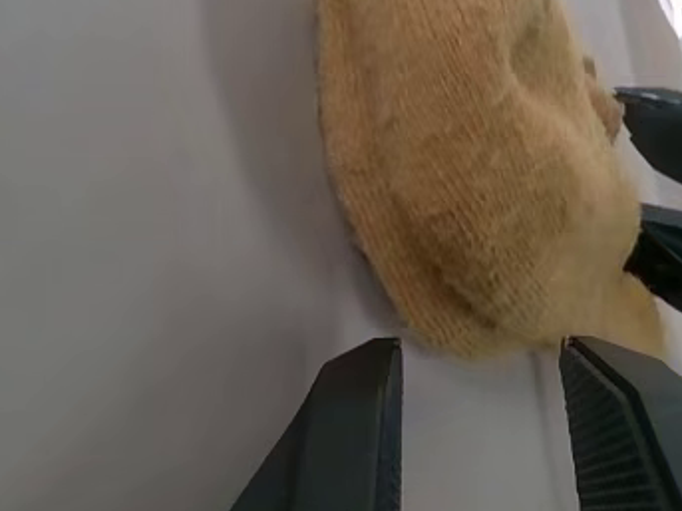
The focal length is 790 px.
Can you tell me whether the spot at pixel column 54, row 132 or the spot at pixel column 661, row 126 is closer to the camera?
Answer: spot at pixel column 54, row 132
Need depth of the spot at pixel column 42, row 213 from the camera. Measure in cm. Just the number.
Answer: 7.9
I'd like to know how much farther the spot at pixel column 273, row 352 is than the spot at pixel column 679, row 382 from where the camera is. Measure in cm. Just the number.
Answer: 2.5
Please tell me the depth of the spot at pixel column 108, row 100 as seen from the camera. Measure in cm. Just the number.
Answer: 9.0
How far back from the lens is the spot at pixel column 559, row 86, in cm? Just the number.
Answer: 13.7
